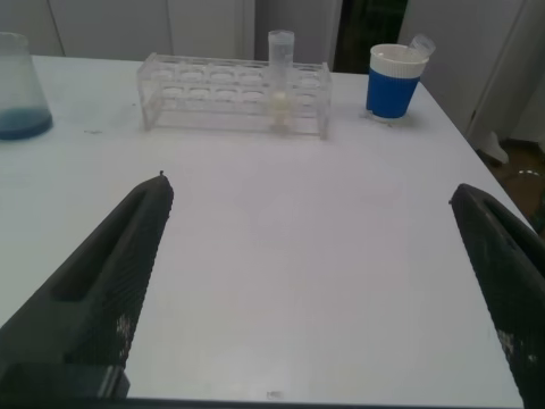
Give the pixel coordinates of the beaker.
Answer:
(0,85)

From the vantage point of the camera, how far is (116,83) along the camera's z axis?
0.590 m

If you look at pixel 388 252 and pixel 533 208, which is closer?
pixel 388 252

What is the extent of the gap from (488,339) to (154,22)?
139.5cm

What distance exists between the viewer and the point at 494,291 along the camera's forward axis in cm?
9.4

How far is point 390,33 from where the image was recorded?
232.5cm

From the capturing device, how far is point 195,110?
484mm

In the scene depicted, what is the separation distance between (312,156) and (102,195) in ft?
0.787

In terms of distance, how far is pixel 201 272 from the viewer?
309mm

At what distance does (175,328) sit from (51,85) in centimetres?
49.0

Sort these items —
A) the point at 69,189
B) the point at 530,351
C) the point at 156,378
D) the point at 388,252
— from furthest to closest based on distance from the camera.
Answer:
1. the point at 69,189
2. the point at 388,252
3. the point at 156,378
4. the point at 530,351

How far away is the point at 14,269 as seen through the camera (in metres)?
0.303

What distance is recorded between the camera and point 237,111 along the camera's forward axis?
1.605 feet

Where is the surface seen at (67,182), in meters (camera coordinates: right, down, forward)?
(-0.216, -0.023, 0.392)

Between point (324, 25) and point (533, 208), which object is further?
point (533, 208)

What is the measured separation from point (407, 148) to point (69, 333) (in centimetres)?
47.2

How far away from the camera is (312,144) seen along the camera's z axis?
1.555 feet

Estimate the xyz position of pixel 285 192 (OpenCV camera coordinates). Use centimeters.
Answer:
(1.4, -1.3, 39.6)
